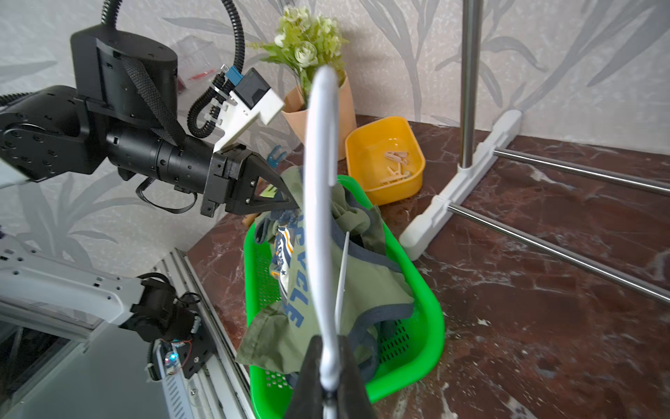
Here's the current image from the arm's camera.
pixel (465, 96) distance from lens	35.7 centimeters
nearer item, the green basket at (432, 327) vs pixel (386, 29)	The green basket at (432, 327)
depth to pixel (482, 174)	47.9 centimeters
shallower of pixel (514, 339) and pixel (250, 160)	Pixel (250, 160)
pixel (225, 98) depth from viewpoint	24.8 centimeters
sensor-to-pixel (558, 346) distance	29.9 centimeters
